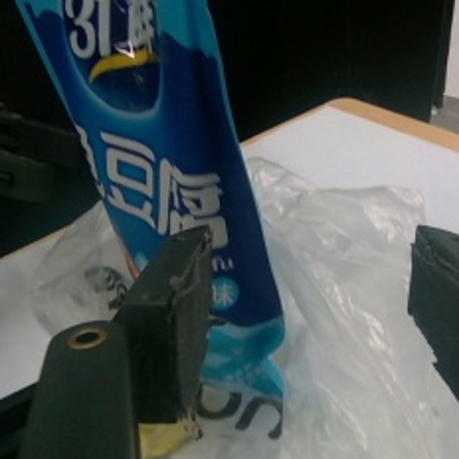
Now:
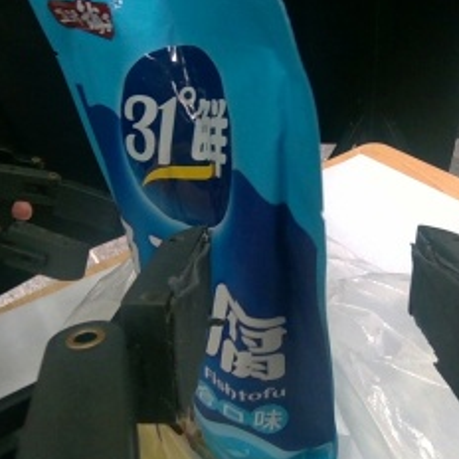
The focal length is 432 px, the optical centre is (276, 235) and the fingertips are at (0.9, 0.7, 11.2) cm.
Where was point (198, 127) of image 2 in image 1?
[131, 14]
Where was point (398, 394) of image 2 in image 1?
[351, 286]
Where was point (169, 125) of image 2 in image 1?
[105, 16]
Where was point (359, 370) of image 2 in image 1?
[314, 268]
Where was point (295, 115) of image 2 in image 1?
out of view
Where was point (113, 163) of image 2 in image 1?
[62, 68]
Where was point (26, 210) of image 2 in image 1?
out of view
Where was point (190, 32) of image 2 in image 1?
out of view
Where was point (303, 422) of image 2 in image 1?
[255, 299]
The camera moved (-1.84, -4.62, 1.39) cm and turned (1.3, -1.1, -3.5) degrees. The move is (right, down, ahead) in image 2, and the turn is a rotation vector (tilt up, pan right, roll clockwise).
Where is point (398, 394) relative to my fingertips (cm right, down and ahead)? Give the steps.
Same point in image 1: (351, 286)
Lens distortion: small
Corrected for the turn = (351, 286) rotated by (-1.3, 1.1, 3.5) degrees = (356, 301)
Parallax in y = 301 - 394 = -93 px
Pixels from centre = 301 - 235 = 66 px
Depth = (focal length · move down - pixels from centre · move ahead) / parallax = (432 · (-4.62) - 66 · 1.39) / (-93) = (-1995.84 - 91.74) / (-93) = -2087.58 / (-93) = 22.4 cm
Right of the camera = (x - centre x) · depth / focal length = (398 - 276) · 22.4 / 432 = 6.3 cm
Down from the camera = (y - centre y) · depth / focal length = (394 - 235) · 22.4 / 432 = 8.2 cm
From the fingertips = (right, down, depth) - fingertips = (6.3, 8.2, 22.4) - (0.9, 0.7, 11.2) = (5.4, 7.5, 11.2) cm
Between the fingers? no
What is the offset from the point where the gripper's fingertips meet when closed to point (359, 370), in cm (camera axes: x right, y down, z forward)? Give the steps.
Same point in image 1: (314, 268)
Lens distortion: small
Corrected for the turn = (314, 268) rotated by (-1.3, 1.1, 3.5) degrees = (320, 280)
Parallax in y = 280 - 370 = -90 px
Pixels from centre = 280 - 235 = 45 px
Depth = (focal length · move down - pixels from centre · move ahead) / parallax = (432 · (-4.62) - 45 · 1.39) / (-90) = (-1995.84 - 62.55) / (-90) = -2058.39 / (-90) = 22.9 cm
Right of the camera = (x - centre x) · depth / focal length = (359 - 276) · 22.9 / 432 = 4.4 cm
Down from the camera = (y - centre y) · depth / focal length = (370 - 235) · 22.9 / 432 = 7.2 cm
From the fingertips = (right, down, depth) - fingertips = (4.4, 7.2, 22.9) - (0.9, 0.7, 11.2) = (3.5, 6.5, 11.7) cm
Between the fingers? no
